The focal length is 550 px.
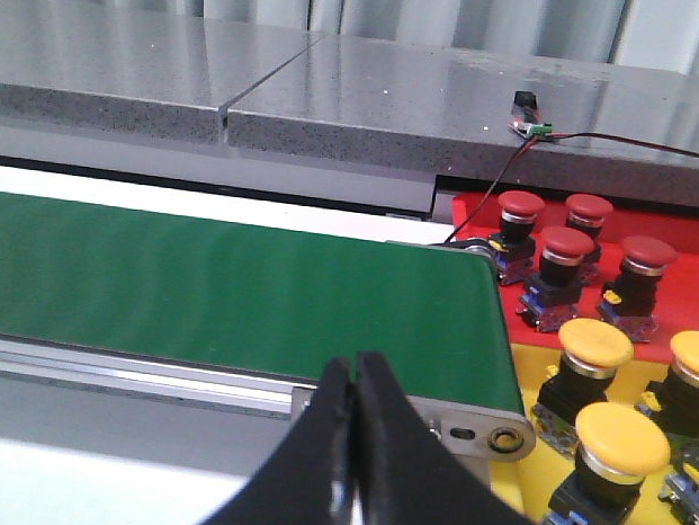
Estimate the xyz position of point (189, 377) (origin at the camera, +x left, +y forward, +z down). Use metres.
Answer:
(0.076, 0.268, 0.055)

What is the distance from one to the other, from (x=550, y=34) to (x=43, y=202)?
1003 millimetres

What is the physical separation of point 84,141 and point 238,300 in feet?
1.32

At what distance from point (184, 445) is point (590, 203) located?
360 millimetres

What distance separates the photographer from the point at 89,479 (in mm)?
291

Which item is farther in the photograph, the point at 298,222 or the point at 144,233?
the point at 298,222

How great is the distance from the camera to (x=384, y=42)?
1.05m

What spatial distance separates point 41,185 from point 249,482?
626 millimetres

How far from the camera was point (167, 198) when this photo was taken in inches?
23.40

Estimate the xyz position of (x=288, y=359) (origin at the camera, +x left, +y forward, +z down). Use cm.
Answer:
(3.0, 27.5, 4.8)

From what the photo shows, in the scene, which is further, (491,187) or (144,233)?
(491,187)

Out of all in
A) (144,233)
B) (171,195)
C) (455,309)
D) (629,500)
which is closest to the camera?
(629,500)

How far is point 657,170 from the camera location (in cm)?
51.8

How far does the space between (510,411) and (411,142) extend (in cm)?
34.2

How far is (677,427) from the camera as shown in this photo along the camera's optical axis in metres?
0.31

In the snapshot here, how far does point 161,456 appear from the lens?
0.999 ft

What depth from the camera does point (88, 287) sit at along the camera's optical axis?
316 millimetres

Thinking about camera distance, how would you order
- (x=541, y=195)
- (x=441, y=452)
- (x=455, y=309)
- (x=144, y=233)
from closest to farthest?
(x=441, y=452), (x=455, y=309), (x=144, y=233), (x=541, y=195)

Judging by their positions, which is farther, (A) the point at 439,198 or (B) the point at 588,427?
(A) the point at 439,198

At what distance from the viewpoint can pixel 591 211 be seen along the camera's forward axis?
0.45m

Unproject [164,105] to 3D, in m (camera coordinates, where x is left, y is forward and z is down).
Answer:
(0.187, 0.560, -0.159)

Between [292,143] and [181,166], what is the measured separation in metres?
0.14

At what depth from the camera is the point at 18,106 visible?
1.928 feet
